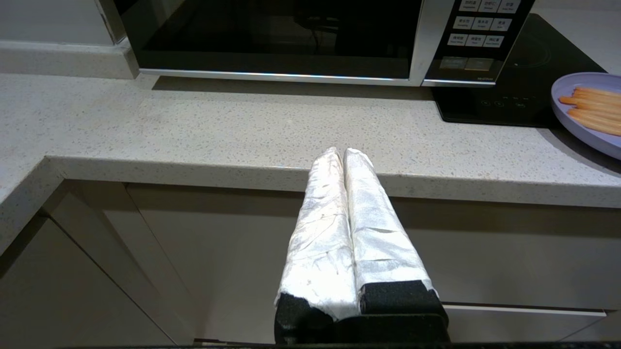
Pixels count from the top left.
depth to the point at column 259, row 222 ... 38.2 centimetres
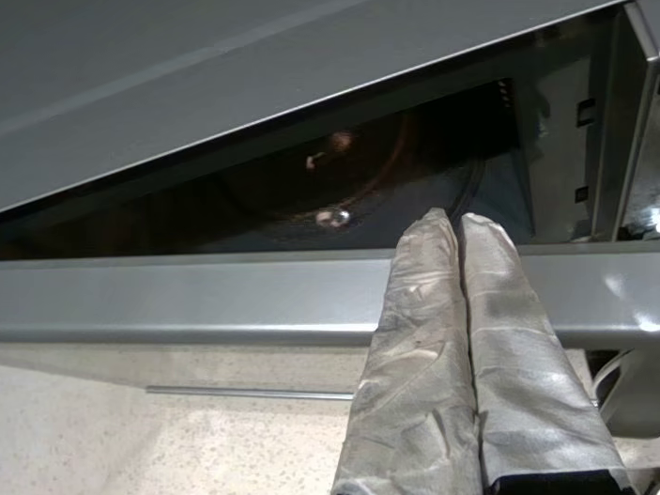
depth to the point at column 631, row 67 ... 24.8 centimetres
